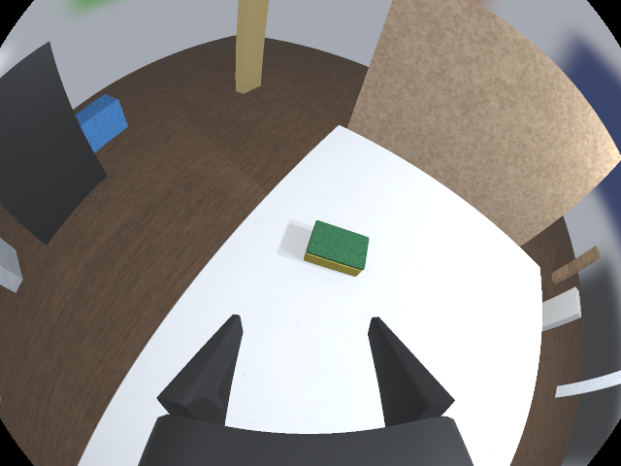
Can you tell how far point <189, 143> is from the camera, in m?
1.600 m
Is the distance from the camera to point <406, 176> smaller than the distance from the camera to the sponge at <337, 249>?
Nope
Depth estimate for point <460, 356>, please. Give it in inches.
11.9 in
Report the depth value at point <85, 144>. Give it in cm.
96.0 cm
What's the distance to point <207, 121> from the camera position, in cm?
177.5 cm
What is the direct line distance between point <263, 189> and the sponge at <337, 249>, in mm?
1243 mm
